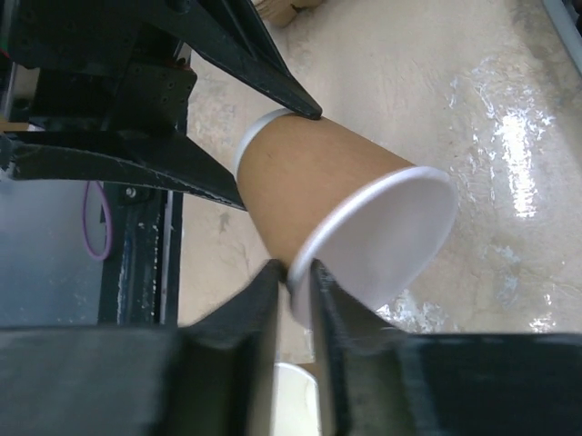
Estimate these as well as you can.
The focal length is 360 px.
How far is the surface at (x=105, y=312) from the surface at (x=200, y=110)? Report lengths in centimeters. ~30.3 centimeters
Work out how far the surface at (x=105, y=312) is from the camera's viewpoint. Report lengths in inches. Estimated at 19.1 inches.
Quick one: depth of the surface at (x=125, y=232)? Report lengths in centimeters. Maybe 49.2 centimeters.
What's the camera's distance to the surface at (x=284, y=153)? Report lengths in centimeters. It's 16.2 centimeters away.
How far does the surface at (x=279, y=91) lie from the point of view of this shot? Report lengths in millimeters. I'd estimate 169 millimeters.
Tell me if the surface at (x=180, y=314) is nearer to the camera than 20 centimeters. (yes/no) no
